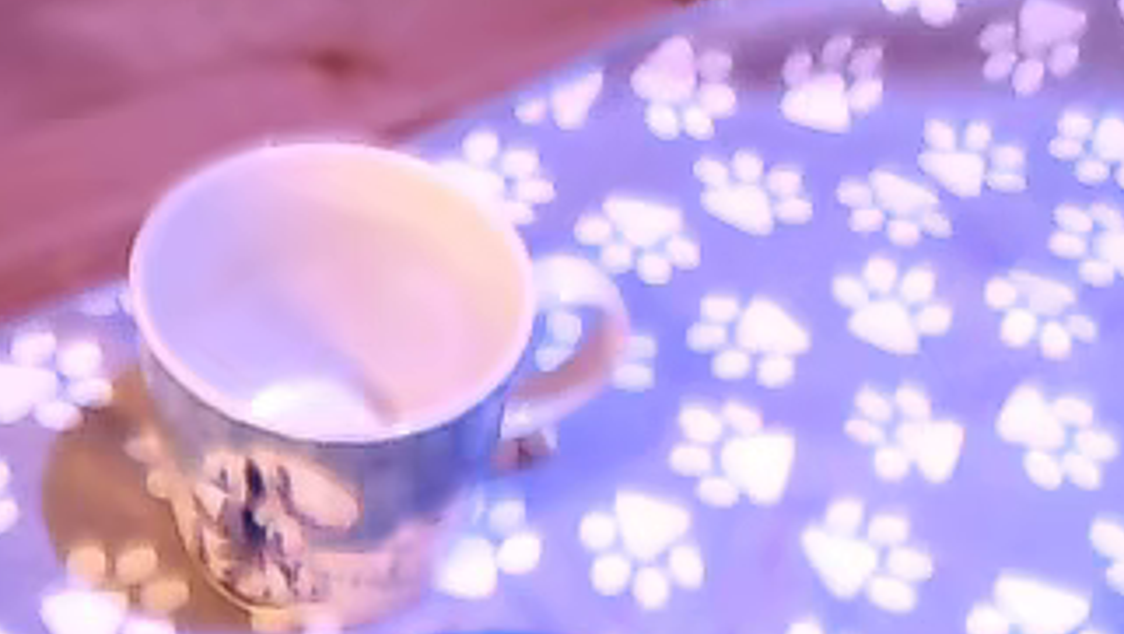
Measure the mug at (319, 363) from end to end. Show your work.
Real size ≈ 9.7 cm
Endpoints: (178, 527), (467, 193)
Apparent size = √((467 − 178)² + (527 − 193)²) = 442 px
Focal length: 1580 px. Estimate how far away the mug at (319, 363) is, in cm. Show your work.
Distance = focal length × real size ÷ apparent size = 1580 × 9.7 ÷ 442 = 34.7 cm
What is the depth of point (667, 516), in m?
0.389
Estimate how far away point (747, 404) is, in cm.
41.2
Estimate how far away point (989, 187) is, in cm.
46.8
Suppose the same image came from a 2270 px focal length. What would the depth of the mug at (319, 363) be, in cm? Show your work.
Distance = focal length × real size ÷ apparent size = 2270 × 9.7 ÷ 442 = 49.8 cm
